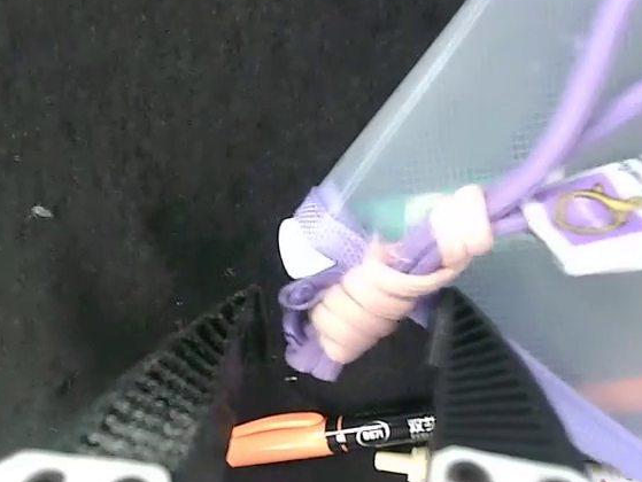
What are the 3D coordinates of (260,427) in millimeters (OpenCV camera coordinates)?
(-22, 67, 188)

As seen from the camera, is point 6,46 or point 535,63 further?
point 6,46

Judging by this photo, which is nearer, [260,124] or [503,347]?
[503,347]

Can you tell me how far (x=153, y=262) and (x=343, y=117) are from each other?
0.308 ft

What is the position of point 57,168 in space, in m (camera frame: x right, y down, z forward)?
(-0.109, -0.030, 0.212)

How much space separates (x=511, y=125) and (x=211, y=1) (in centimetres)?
11.0

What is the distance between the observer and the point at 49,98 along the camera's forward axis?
208 mm

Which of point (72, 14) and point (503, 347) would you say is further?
point (72, 14)

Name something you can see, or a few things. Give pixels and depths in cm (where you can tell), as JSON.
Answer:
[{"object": "pouch", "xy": [515, 92], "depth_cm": 15.2}, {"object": "orange marker", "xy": [286, 437], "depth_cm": 18.4}, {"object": "knotted pull cord", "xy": [383, 280]}]

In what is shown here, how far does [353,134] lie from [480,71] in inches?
1.67

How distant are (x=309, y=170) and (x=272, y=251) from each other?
0.032m

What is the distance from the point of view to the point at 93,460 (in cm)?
7.8

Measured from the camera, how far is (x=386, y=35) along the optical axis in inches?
6.42

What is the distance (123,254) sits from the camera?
0.678 feet

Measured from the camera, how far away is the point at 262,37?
0.176m

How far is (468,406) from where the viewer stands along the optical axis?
0.094 metres

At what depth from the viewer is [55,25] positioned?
0.664 feet

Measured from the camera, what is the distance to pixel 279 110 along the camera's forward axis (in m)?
0.178
